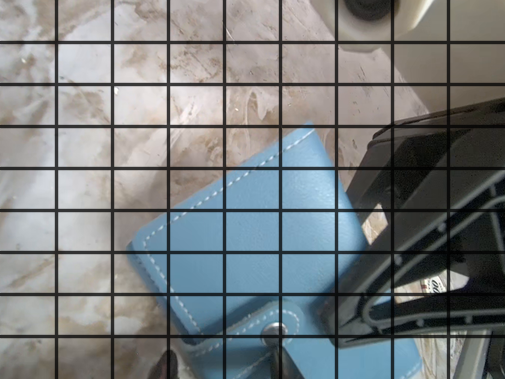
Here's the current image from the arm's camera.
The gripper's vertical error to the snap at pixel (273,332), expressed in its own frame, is 17 mm up.
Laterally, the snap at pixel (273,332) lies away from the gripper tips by 18 mm right.
